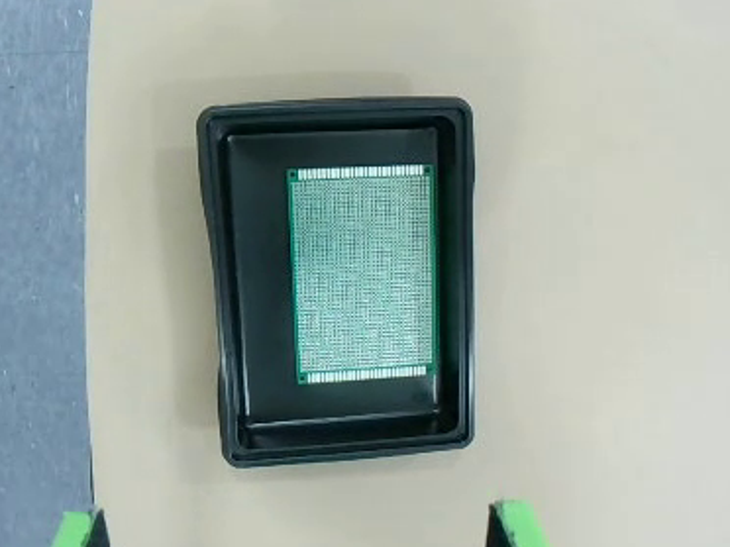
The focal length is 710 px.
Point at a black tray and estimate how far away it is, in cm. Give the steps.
Location: (279, 418)
Edges: (332, 101), (355, 457)
Size in pixels = √((355 − 332)² + (457 − 101)²) = 357 px
Physical size ≈ 18.9 cm
Distance from the camera = focal length × physical size / size in pixels = 710 × 18.9 / 357 = 37.6 cm
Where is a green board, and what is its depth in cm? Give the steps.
Location: (362, 222)
Edges: (360, 168), (368, 380)
Size in pixels = √((368 − 360)² + (380 − 168)²) = 212 px
Physical size ≈ 11.9 cm
Distance from the camera = focal length × physical size / size in pixels = 710 × 11.9 / 212 = 39.9 cm
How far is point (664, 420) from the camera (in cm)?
42.5
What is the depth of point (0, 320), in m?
1.253
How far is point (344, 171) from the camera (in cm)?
37.5
